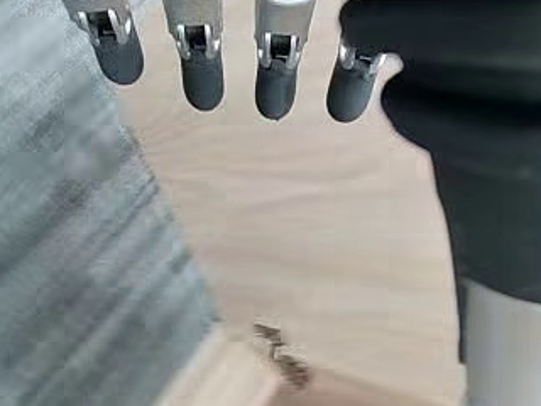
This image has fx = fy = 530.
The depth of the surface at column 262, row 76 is 17.7 cm.
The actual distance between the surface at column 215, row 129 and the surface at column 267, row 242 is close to 12.4 cm.
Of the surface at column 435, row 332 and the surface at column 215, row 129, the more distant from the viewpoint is the surface at column 215, row 129.
